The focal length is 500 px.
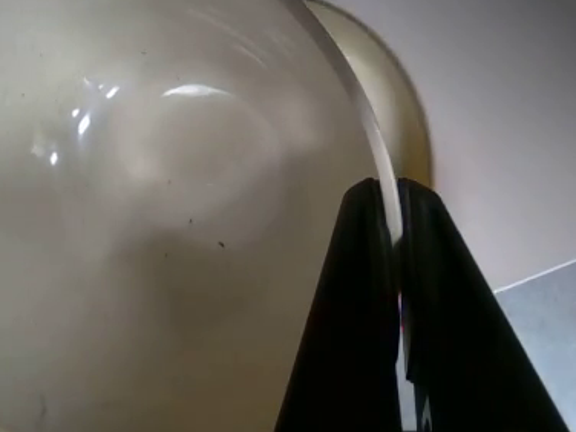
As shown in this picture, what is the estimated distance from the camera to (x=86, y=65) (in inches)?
6.75

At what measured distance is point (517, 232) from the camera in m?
0.183

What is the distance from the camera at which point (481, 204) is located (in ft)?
0.622

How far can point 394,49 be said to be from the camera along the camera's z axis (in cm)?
20.1

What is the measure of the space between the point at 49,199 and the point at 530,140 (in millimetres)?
176

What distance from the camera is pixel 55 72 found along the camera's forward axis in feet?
0.561

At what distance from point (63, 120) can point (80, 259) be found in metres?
0.048

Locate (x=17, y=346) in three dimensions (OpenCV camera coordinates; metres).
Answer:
(-0.084, 0.041, 0.169)

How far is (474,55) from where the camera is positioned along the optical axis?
0.632 ft

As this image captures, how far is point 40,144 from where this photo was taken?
7.10 inches

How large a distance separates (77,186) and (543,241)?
0.171 meters

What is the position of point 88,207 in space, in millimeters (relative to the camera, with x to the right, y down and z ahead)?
(-70, -3, 188)

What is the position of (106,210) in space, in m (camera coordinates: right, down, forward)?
(-0.064, -0.002, 0.189)

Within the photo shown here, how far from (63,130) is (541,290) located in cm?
54.2

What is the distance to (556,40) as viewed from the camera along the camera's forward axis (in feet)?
0.592

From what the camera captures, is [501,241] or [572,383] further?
[572,383]

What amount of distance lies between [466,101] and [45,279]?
0.167 m

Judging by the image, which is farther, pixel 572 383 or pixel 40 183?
pixel 572 383

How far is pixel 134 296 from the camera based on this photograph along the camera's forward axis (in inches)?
7.25

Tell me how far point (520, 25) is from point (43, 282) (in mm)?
198

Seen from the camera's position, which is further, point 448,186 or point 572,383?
point 572,383
